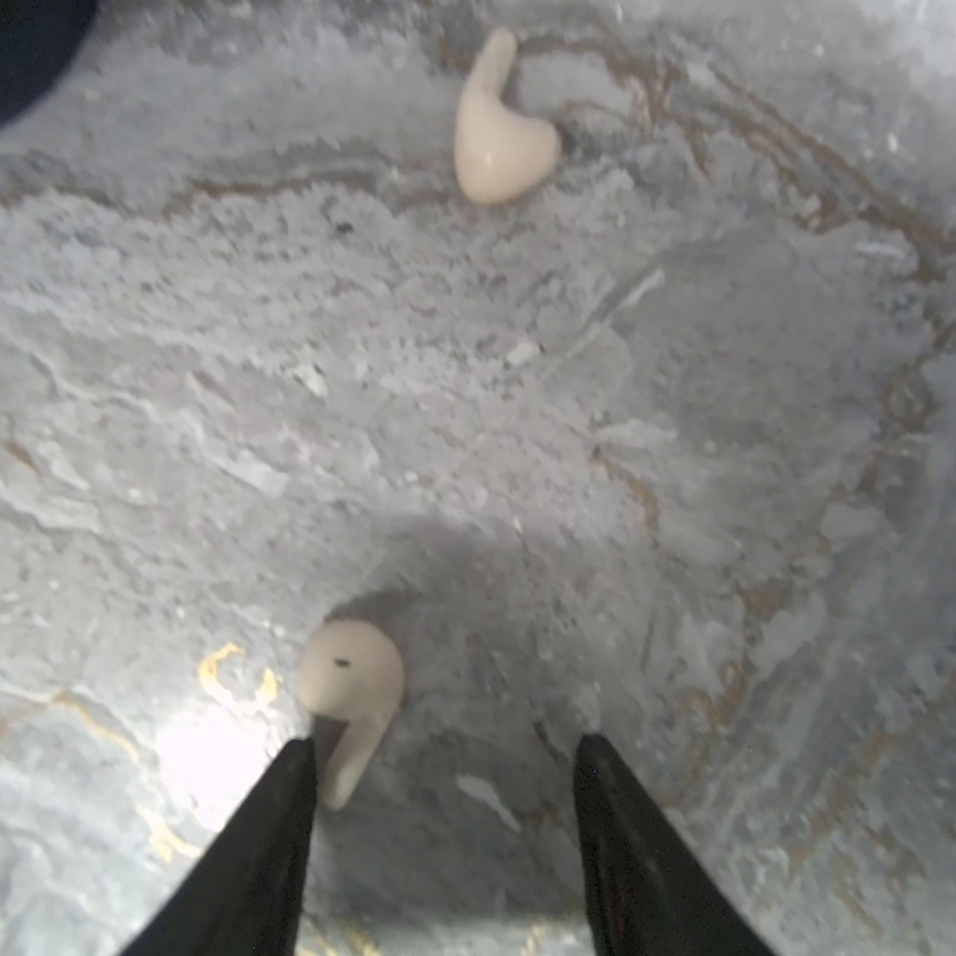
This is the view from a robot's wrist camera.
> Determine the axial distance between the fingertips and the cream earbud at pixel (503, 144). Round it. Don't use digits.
Five centimetres.
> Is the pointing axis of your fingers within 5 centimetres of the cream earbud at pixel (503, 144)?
No.
